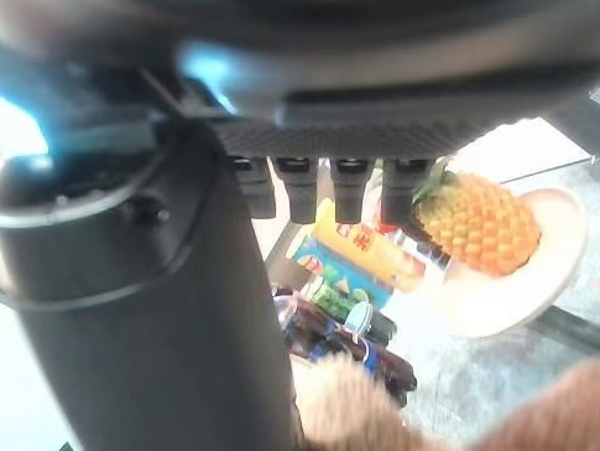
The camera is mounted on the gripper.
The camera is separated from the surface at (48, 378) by 6.2 centimeters.
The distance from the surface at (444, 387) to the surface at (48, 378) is 43.7 centimeters.
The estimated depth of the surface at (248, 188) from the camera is 12.7 centimeters.
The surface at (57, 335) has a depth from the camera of 5.9 centimeters.
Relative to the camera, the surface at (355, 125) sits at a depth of 6.2 centimeters.
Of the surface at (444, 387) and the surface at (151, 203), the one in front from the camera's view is the surface at (151, 203).
